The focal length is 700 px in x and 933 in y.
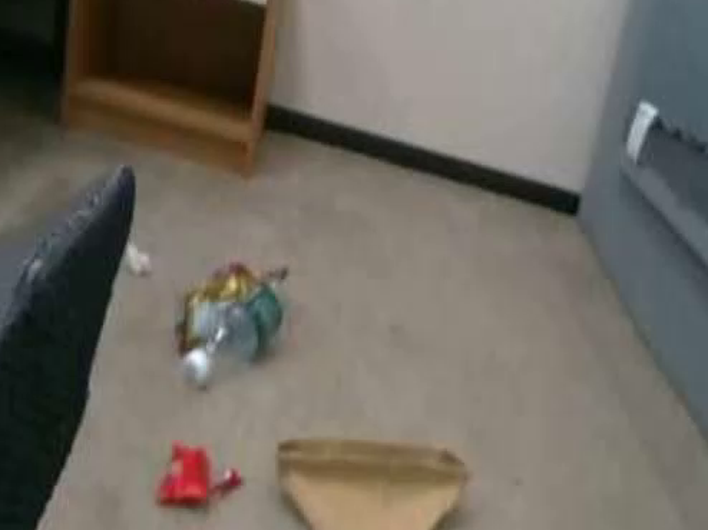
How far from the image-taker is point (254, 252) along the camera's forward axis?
3.762 feet

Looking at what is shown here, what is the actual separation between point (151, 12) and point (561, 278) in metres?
0.963

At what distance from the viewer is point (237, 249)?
1139 mm

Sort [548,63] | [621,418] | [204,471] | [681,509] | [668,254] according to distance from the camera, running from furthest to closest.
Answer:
[548,63] > [668,254] > [621,418] > [681,509] > [204,471]

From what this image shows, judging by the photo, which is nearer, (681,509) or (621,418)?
(681,509)

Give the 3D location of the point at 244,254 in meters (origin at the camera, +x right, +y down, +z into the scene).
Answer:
(-0.177, -0.013, 1.137)

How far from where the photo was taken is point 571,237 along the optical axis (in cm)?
165.7

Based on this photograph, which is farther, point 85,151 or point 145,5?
point 145,5

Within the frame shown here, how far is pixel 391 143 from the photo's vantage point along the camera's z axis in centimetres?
170.8

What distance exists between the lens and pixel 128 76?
1476 mm

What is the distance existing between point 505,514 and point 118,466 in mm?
428

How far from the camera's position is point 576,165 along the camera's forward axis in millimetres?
1752

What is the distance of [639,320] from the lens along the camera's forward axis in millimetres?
1336

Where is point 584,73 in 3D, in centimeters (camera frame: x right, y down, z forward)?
(55.3, -34.4, 166.9)

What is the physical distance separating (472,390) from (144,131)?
772 mm

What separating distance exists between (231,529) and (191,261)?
448 millimetres

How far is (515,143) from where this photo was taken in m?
1.731

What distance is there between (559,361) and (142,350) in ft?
2.169

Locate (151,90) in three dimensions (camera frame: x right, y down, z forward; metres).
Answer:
(-0.424, -0.273, 1.447)

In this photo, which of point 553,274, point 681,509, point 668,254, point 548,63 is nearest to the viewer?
point 681,509

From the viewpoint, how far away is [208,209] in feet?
4.015

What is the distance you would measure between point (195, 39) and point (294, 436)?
896 millimetres
